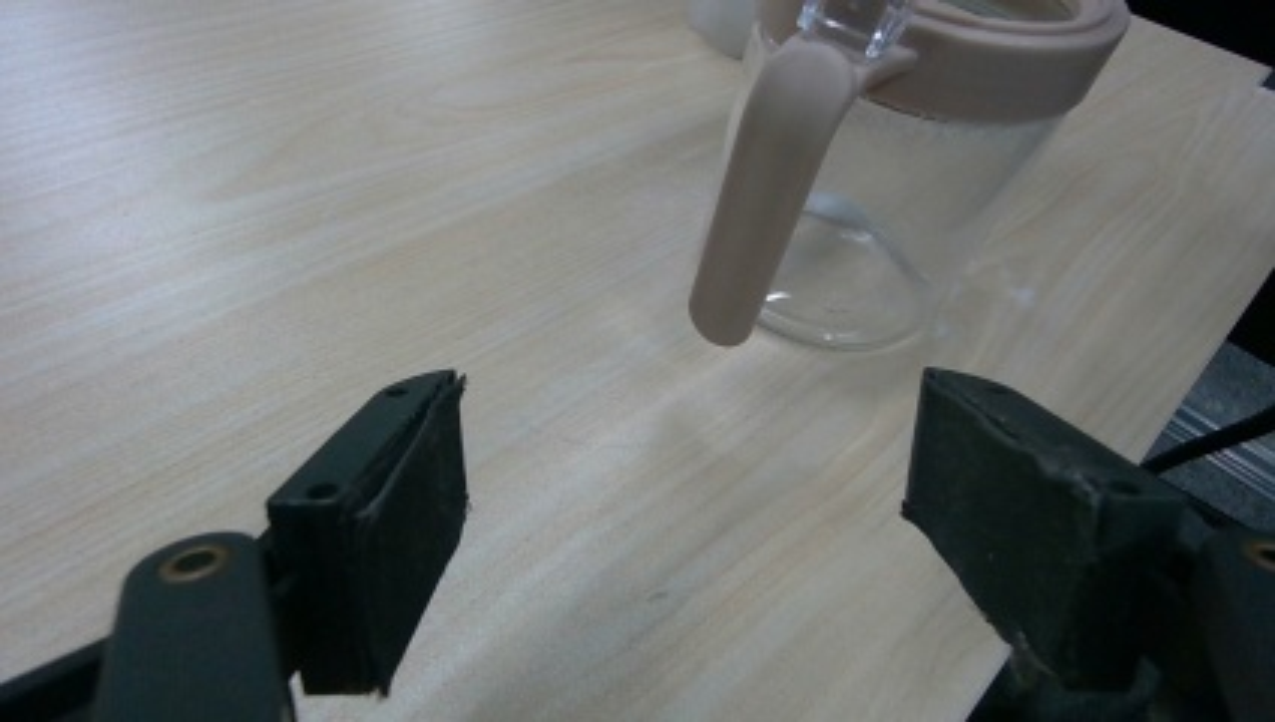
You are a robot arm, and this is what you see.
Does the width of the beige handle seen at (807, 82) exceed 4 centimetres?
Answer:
no
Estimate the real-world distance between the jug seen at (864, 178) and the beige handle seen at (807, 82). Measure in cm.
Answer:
4.2 centimetres
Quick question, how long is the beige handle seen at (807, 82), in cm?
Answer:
6.7 centimetres
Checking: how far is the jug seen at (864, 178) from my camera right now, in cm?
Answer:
15.4 centimetres
